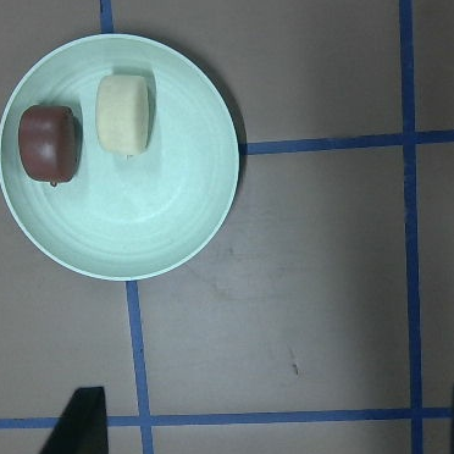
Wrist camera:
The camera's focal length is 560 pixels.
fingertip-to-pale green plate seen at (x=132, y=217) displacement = left: 98 millimeters; up: 4 millimeters; forward: 329 millimeters
